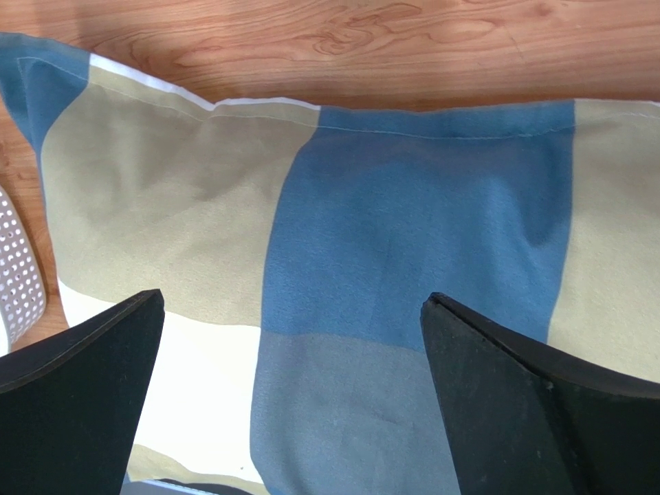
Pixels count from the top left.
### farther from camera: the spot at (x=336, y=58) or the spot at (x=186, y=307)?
the spot at (x=336, y=58)

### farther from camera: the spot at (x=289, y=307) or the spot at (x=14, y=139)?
the spot at (x=14, y=139)

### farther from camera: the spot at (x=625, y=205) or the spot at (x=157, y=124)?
the spot at (x=157, y=124)

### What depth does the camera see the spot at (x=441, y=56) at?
about 334 mm

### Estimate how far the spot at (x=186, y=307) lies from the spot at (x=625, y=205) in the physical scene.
about 244 mm

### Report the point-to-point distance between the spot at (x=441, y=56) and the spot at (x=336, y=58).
about 78 mm

